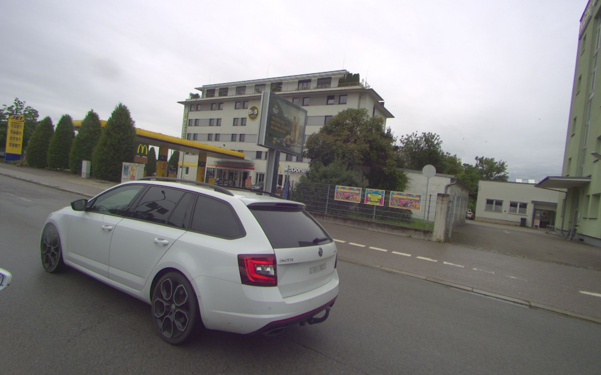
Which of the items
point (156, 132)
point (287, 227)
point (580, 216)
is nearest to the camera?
point (287, 227)

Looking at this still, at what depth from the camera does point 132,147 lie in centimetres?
2565

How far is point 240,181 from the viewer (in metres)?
53.1

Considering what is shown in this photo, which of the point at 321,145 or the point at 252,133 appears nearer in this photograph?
the point at 321,145

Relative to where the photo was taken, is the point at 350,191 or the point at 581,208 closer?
the point at 350,191

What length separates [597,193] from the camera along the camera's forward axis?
17.9 meters

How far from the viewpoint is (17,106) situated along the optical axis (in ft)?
136

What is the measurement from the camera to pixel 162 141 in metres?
37.0

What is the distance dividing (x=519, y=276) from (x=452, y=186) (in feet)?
31.6

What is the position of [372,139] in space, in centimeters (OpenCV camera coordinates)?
(377, -290, 1645)

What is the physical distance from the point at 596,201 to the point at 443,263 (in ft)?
56.3

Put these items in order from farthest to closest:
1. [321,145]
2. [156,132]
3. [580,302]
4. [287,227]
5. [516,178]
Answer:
1. [516,178]
2. [156,132]
3. [321,145]
4. [580,302]
5. [287,227]

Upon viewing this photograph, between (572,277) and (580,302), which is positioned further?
(572,277)

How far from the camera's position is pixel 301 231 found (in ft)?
8.16

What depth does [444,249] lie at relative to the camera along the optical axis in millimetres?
10274

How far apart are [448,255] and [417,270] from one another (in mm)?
2425

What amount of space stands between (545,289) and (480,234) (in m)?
9.24

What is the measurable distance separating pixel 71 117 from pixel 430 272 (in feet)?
121

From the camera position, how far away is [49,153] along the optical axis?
107ft

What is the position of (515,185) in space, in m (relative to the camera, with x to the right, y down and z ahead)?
(26.77, -1.24, 38.70)

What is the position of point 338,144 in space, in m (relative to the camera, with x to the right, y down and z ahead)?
(1.91, -2.58, 16.06)

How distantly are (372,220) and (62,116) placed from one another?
33.3 metres

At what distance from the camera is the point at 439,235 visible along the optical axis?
11264 mm
